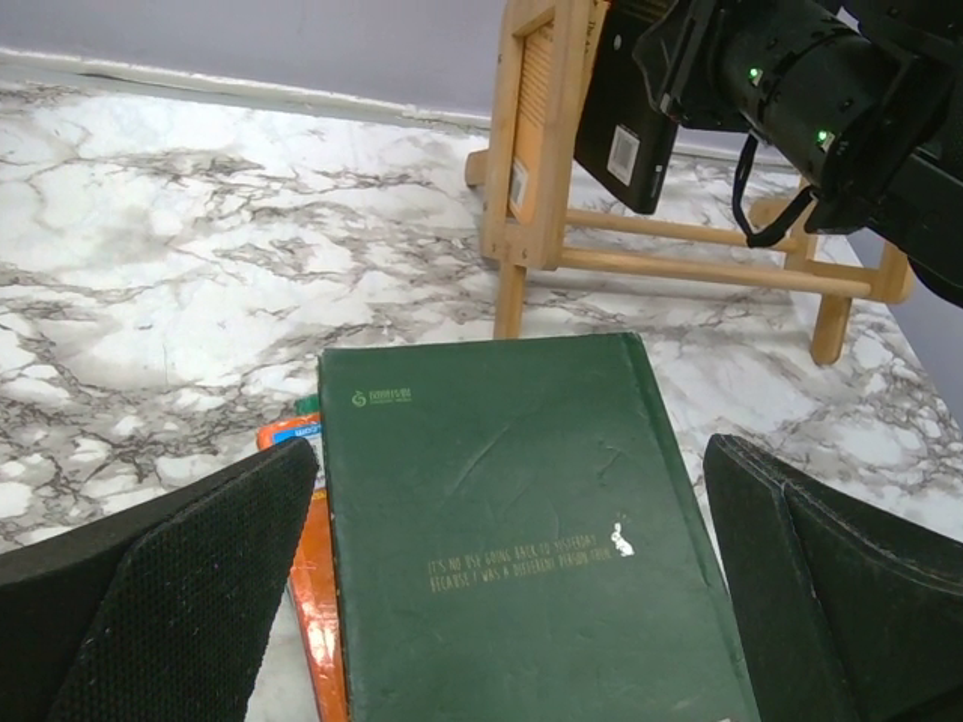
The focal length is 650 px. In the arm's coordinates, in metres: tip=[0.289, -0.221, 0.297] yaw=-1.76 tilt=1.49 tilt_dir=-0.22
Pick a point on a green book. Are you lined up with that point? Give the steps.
Green book: at (536, 608)
Where the gripper would land if lowered straight down: (411, 586)
Offset right in the image ≈ 0.047 m
Offset up in the image ≈ -0.004 m
Image right, in the arm's axes = (cos(yaw), sin(yaw)) = (cos(-1.76), sin(-1.76)) = (-0.188, -0.982)
Image up, in the arm's axes = (-sin(yaw), cos(yaw)) = (0.982, -0.188)
Move = offset right × image right + offset up × image up = 0.047 × (-0.188, -0.982) + (-0.004) × (0.982, -0.188) = (-0.013, -0.045) m
New position = tip + move = (0.289, -0.221) + (-0.013, -0.045) = (0.276, -0.266) m
Length of the move = √((-0.013)² + (-0.045)²) = 0.047 m
Lined up (within 0.02 m)? 0.047 ≥ 0.02, so no
